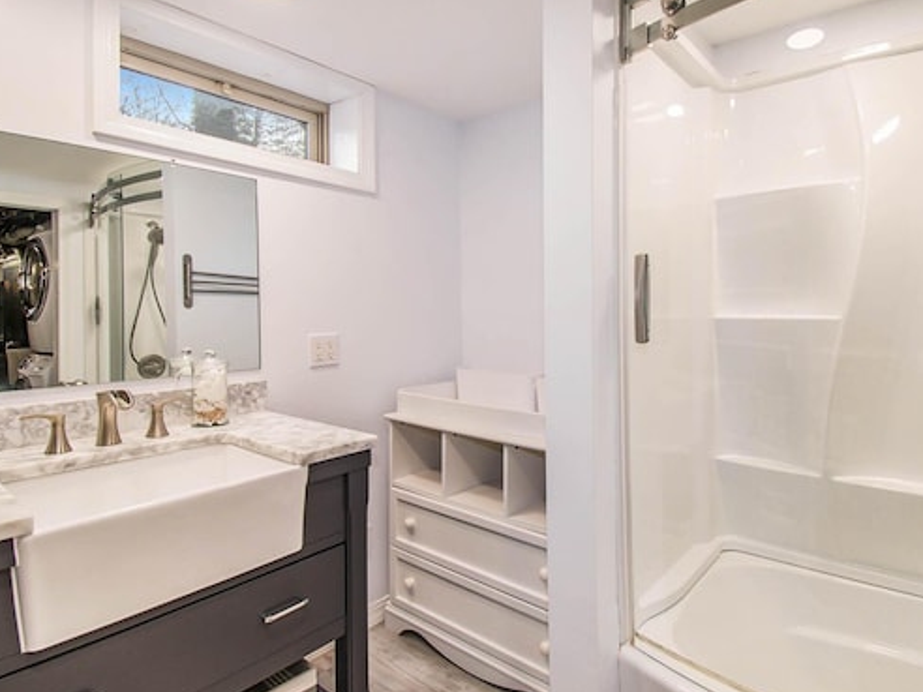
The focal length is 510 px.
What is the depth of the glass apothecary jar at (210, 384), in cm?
154.4
